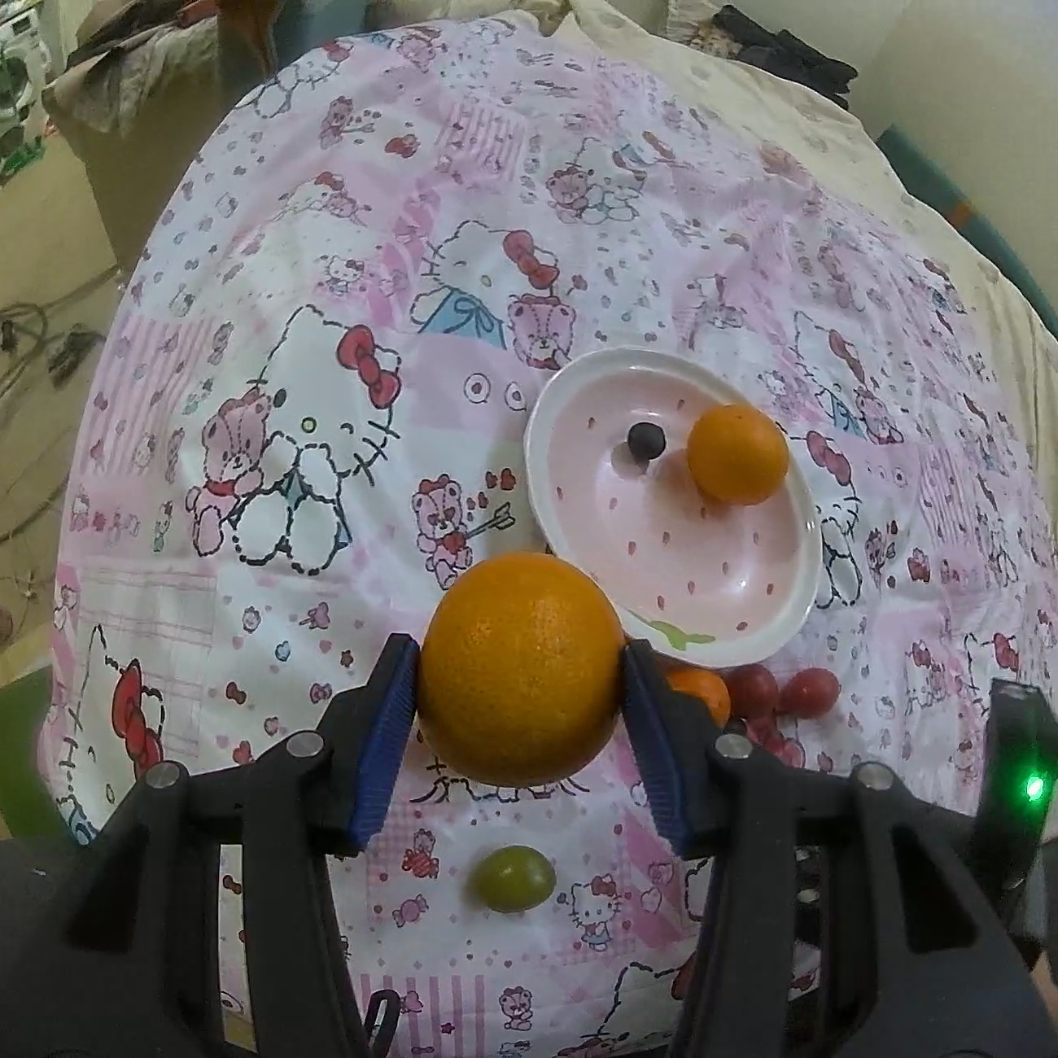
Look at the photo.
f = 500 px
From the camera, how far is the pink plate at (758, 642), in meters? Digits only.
0.235

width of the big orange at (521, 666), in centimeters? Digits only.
4.6

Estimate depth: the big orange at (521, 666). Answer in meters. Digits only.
0.101

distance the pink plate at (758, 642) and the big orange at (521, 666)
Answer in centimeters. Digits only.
18.6

